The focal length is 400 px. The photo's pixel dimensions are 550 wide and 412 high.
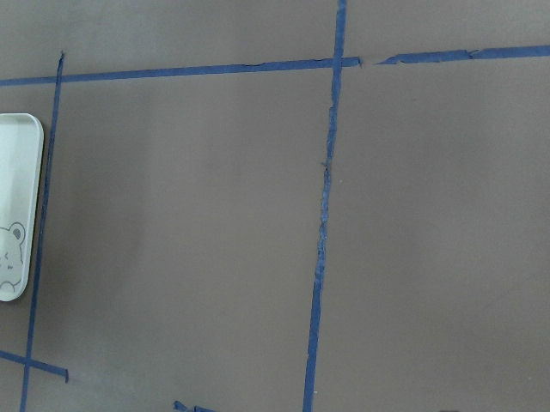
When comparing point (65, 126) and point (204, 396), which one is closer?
point (204, 396)

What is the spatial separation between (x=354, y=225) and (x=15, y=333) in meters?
0.50

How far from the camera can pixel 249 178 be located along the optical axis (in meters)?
0.45

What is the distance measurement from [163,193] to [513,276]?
0.38 m

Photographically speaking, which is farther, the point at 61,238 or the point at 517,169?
the point at 61,238

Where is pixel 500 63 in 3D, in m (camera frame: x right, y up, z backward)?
(0.209, 0.131, -0.369)

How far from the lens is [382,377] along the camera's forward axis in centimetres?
38.8

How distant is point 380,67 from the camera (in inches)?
16.04

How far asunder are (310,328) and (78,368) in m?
0.32

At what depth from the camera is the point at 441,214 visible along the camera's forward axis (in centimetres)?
37.9

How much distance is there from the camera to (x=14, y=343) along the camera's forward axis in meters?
0.56

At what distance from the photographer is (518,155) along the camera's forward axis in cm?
35.9

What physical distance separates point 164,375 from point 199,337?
0.221ft

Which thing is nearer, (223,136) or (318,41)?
(318,41)

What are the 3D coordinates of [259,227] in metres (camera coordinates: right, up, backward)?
(-0.019, -0.026, -0.443)

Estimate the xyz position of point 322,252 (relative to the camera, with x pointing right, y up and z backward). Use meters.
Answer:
(0.049, -0.050, -0.416)

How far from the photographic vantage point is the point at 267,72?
1.479ft

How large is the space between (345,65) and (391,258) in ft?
0.68

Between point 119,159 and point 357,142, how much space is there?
308mm

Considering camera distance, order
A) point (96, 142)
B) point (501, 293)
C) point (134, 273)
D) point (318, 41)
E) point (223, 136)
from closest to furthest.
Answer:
point (501, 293), point (318, 41), point (223, 136), point (134, 273), point (96, 142)

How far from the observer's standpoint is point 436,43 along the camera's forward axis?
39.0cm

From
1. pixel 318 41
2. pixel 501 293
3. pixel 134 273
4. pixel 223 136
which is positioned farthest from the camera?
pixel 134 273

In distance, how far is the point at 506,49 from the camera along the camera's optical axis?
36.8 centimetres
